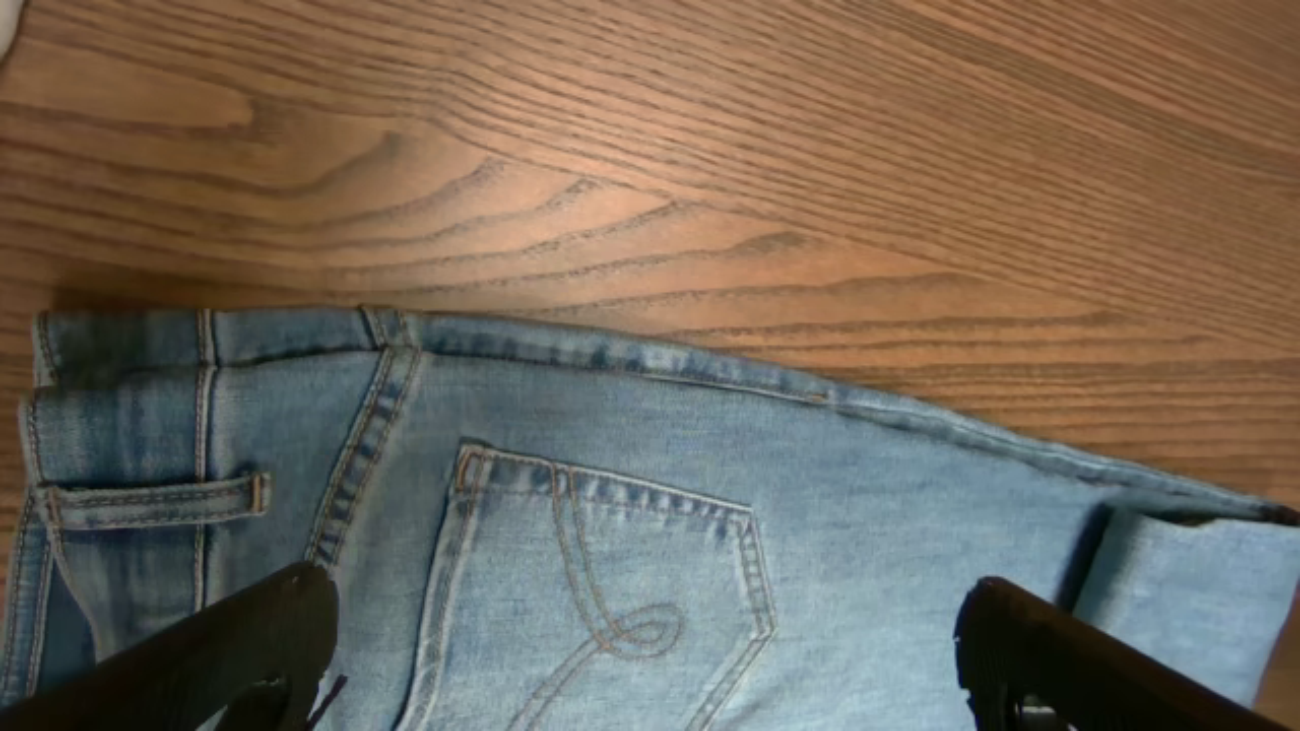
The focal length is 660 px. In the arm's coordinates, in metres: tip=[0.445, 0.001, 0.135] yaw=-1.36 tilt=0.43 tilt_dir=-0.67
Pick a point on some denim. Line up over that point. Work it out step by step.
Denim: pixel (646, 535)
Spot straight below the gripper: (509, 391)
Gap right in the picture ≈ 0.050 m
Gap up in the picture ≈ -0.060 m
Picture right, in the arm's axes = (cos(yaw), sin(yaw)) = (cos(-1.36), sin(-1.36)) = (0.209, -0.978)
Picture up, in the arm's axes = (-sin(yaw), cos(yaw)) = (0.978, 0.209)
Move = gap right × picture right + gap up × picture up = 0.050 × (0.209, -0.978) + (-0.060) × (0.978, 0.209) = (-0.048, -0.061) m
Goal = tip + move = (0.445, 0.001) + (-0.048, -0.061) = (0.397, -0.060) m
Length of the move = √((-0.048)² + (-0.061)²) = 0.078 m
Lined up before moving (within 0.02 m)? 0.078 ≥ 0.02, so no
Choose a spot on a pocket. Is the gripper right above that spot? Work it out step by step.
Pocket: pixel (598, 626)
Spot straight below the gripper: (509, 391)
Gap right in the picture ≈ 0.029 m
Gap up in the picture ≈ -0.092 m
Picture right, in the arm's axes = (cos(yaw), sin(yaw)) = (cos(-1.36), sin(-1.36)) = (0.209, -0.978)
Picture up, in the arm's axes = (-sin(yaw), cos(yaw)) = (0.978, 0.209)
Move = gap right × picture right + gap up × picture up = 0.029 × (0.209, -0.978) + (-0.092) × (0.978, 0.209) = (-0.084, -0.048) m
Goal = tip + move = (0.445, 0.001) + (-0.084, -0.048) = (0.361, -0.047) m
Length of the move = √((-0.084)² + (-0.048)²) = 0.097 m
Lined up (within 0.02 m)? 0.097 ≥ 0.02, so no
